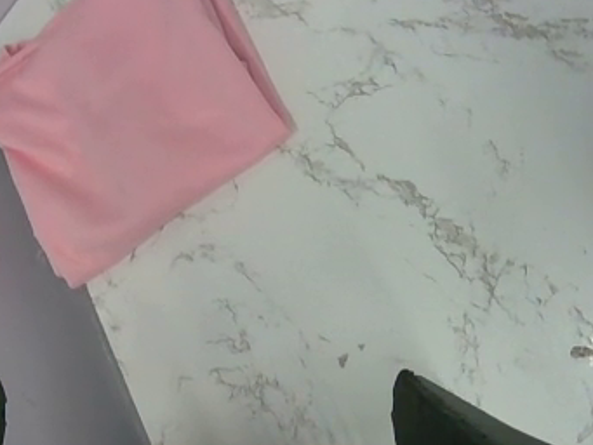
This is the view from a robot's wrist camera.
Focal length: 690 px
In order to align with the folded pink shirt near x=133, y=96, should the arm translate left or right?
Left.
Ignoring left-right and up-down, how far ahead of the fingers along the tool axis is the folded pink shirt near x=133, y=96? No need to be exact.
Around 313 millimeters.
